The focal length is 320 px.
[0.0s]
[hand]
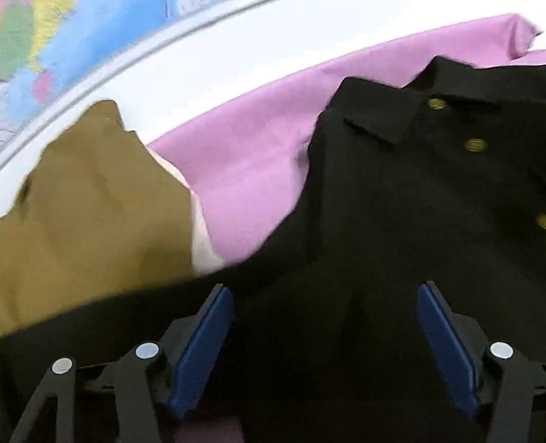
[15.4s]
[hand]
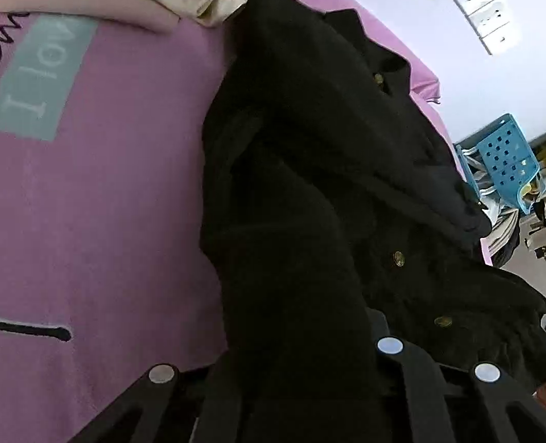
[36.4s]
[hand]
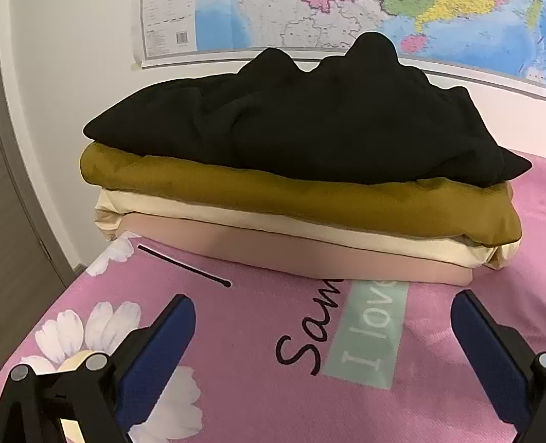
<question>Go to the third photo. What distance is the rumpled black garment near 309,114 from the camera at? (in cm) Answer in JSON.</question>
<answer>{"answer_cm": 23.5}</answer>
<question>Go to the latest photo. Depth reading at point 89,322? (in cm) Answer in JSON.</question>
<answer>{"answer_cm": 22.2}</answer>
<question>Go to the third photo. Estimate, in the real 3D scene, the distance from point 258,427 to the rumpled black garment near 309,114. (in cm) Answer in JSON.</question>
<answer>{"answer_cm": 22.0}</answer>
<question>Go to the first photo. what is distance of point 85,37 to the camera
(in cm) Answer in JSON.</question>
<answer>{"answer_cm": 22.0}</answer>
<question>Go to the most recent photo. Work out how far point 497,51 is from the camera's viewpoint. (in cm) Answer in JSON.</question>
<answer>{"answer_cm": 27.0}</answer>
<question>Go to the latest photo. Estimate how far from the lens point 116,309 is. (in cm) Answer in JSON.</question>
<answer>{"answer_cm": 23.2}</answer>
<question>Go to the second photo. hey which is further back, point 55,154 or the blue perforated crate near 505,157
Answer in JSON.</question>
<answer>{"answer": "blue perforated crate near 505,157"}</answer>
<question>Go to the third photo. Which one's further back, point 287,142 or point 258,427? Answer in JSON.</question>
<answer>{"answer": "point 287,142"}</answer>
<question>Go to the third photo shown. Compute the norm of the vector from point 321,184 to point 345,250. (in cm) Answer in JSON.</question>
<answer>{"answer_cm": 5.3}</answer>
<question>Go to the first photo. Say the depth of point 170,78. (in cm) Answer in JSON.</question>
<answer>{"answer_cm": 27.6}</answer>
